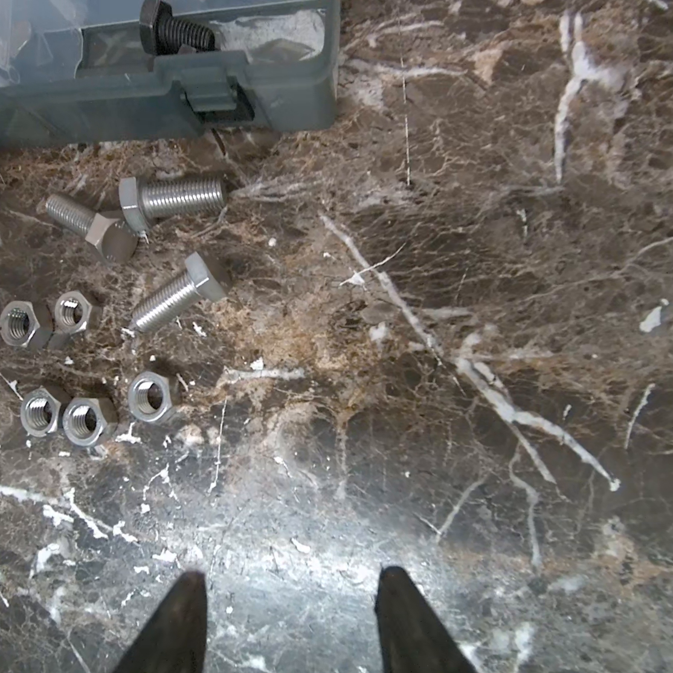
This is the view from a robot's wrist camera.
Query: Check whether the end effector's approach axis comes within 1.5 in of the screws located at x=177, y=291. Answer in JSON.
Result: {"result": false}
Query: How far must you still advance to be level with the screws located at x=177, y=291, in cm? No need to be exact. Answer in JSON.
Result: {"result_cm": 13}
